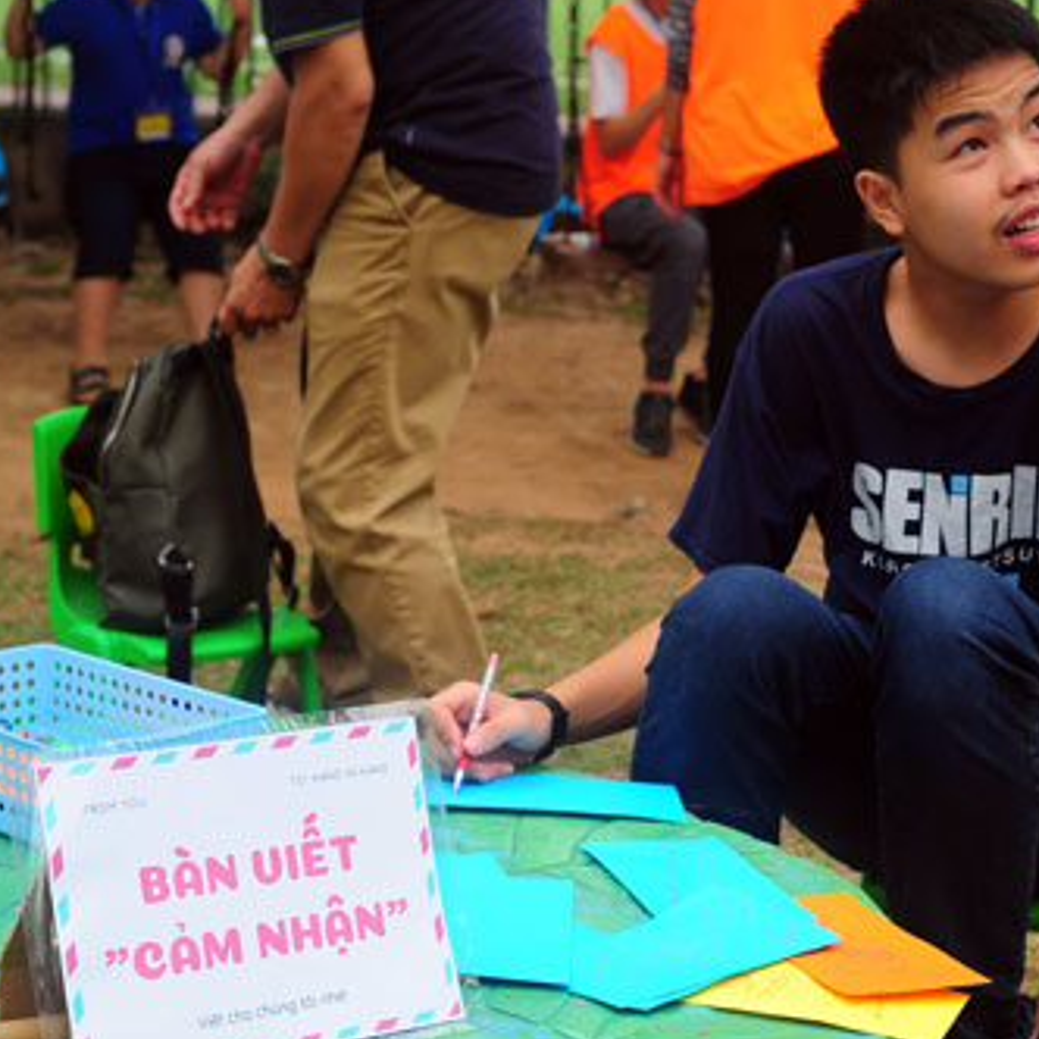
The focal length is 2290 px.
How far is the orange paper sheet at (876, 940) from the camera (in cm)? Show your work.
Edges: (803, 896), (956, 992)
True size ≈ 14.9 cm
Size in pixels = √((956 − 803)² + (992 − 896)²) = 181 px
Depth = focal length × true size ÷ size in pixels = 2290 × 14.9 ÷ 181 = 188.5 cm
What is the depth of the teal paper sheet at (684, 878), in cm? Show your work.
Edges: (584, 844), (811, 918)
True size ≈ 21.4 cm
Size in pixels = √((811 − 584)² + (918 − 844)²) = 239 px
Depth = focal length × true size ÷ size in pixels = 2290 × 21.4 ÷ 239 = 205.0 cm
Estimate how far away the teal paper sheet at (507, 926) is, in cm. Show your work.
Edges: (445, 917), (576, 917)
True size ≈ 11.0 cm
Size in pixels = 576 − 445 = 131 px
Depth = focal length × true size ÷ size in pixels = 2290 × 11.0 ÷ 131 = 192.3 cm
